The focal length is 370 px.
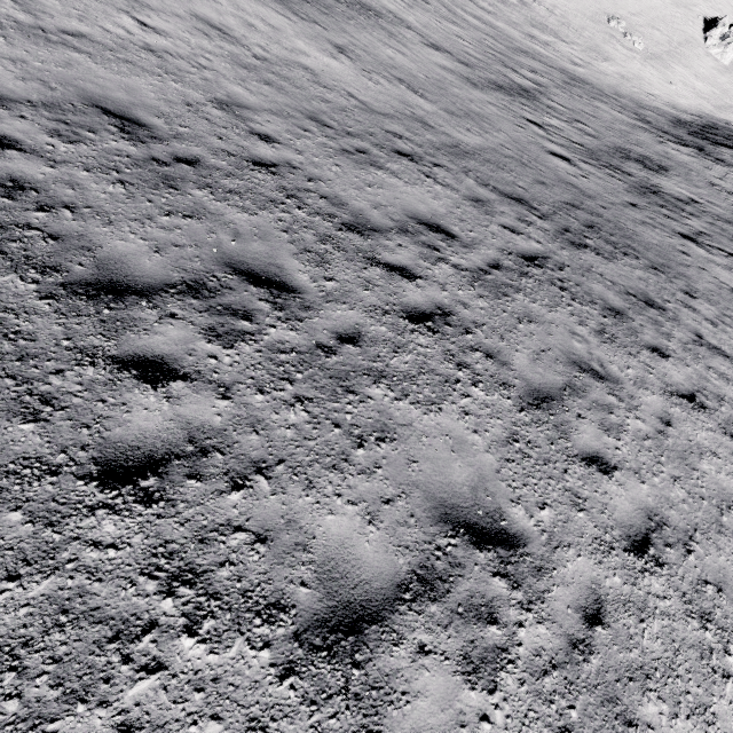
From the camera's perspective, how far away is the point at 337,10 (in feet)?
47.4

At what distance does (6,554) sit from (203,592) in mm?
1341

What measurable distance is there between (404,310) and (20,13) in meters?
8.96

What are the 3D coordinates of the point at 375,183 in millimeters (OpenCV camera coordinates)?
(182, -3863, 7750)

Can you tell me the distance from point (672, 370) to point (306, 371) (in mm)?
7613

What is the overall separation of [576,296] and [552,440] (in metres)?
4.19

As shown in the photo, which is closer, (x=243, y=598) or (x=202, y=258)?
(x=243, y=598)

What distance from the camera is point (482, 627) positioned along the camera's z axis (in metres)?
3.41

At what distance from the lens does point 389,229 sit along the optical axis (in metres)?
6.88

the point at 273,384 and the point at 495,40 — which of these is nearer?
the point at 273,384

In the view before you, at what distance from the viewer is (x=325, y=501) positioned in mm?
3518

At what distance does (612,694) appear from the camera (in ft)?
11.5

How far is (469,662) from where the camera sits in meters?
3.21

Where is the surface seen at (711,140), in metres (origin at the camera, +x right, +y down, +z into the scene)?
(30.50, -19.98, 32.38)

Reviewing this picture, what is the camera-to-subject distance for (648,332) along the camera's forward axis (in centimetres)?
804

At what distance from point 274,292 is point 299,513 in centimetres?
286

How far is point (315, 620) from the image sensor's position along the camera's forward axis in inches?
116

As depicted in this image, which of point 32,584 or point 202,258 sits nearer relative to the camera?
point 32,584

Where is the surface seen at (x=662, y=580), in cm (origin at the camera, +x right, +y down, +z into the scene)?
(360, 260, 446)

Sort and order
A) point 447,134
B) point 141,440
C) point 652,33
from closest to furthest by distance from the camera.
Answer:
point 141,440 < point 447,134 < point 652,33

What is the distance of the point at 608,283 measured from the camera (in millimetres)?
8797

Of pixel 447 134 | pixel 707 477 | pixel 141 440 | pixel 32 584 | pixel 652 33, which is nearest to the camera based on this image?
pixel 32 584

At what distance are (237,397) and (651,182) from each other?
21.1 metres
